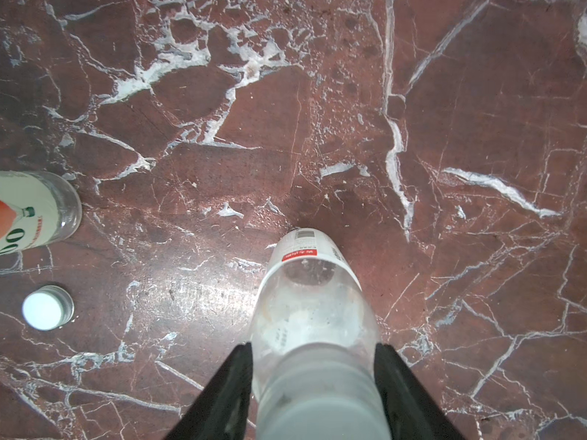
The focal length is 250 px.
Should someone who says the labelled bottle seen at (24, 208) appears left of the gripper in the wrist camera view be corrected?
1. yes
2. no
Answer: 2.
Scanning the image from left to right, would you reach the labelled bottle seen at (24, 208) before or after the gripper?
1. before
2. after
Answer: 1.
